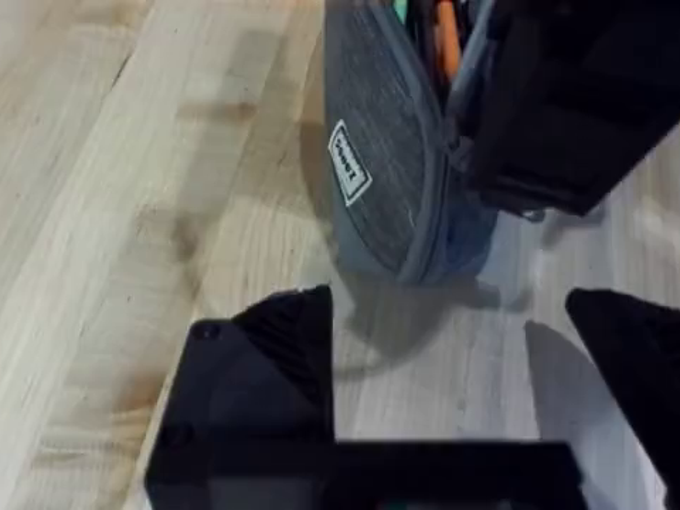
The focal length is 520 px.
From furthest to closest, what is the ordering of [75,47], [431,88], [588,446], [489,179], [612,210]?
[75,47] → [612,210] → [588,446] → [431,88] → [489,179]

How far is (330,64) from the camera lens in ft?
0.788

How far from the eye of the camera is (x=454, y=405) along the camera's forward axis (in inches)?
9.41

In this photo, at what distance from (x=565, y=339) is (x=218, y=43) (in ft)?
0.883

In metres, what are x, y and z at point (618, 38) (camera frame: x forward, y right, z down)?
(0.098, 0.052, -0.041)

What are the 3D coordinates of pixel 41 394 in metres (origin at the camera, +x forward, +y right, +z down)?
(0.238, -0.139, 0.065)

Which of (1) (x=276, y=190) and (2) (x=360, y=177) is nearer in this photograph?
(2) (x=360, y=177)

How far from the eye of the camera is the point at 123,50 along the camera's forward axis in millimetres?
327

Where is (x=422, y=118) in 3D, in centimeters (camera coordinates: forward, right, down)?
(19.4, 3.1, -5.1)

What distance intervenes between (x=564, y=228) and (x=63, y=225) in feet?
0.882

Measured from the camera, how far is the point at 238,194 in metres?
0.284

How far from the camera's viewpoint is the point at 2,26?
1.098 ft

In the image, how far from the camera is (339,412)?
0.237 m

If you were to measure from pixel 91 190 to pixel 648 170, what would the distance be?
0.312m

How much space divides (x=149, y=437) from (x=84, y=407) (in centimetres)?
3.4

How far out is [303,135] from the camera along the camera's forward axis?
0.991 ft

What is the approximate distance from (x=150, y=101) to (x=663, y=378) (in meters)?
0.292

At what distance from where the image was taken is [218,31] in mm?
334

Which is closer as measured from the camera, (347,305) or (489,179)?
(489,179)

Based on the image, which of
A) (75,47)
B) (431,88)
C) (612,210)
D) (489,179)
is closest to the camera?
(489,179)

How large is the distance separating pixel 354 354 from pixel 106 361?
118 mm

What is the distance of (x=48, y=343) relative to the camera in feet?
0.813

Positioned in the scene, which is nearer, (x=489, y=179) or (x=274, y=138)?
(x=489, y=179)
